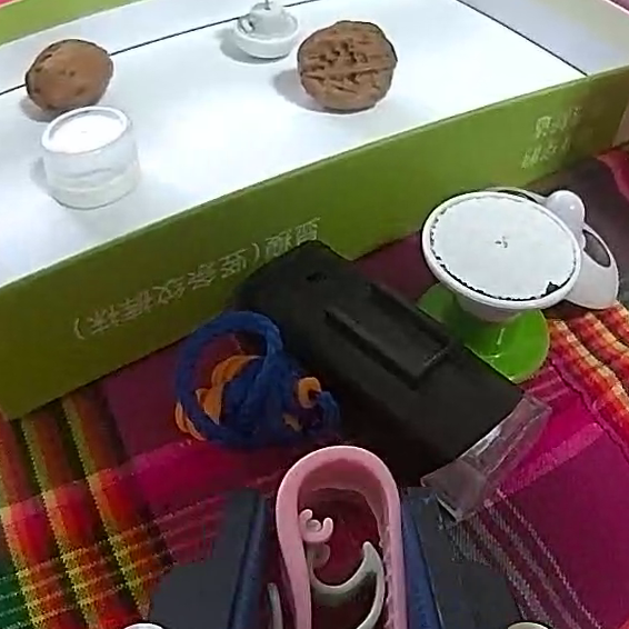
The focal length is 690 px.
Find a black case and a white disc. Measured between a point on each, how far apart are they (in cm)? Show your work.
Black case: at (387, 359), depth ≈ 13.2 cm
White disc: at (503, 253), depth ≈ 13.6 cm
Difference across the image ≈ 3.2 cm
Depth difference = 13.6 - 13.2 = 0.4 cm
Total distance = √(difference across the image² + depth difference²) = √(3.2² + 0.4²) = 3.2 cm
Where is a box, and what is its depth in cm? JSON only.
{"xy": [287, 203], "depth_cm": 14.3}
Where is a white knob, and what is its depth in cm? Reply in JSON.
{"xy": [267, 26], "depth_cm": 22.6}
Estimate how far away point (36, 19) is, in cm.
21.0
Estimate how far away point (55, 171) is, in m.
0.17
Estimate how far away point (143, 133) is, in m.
0.21
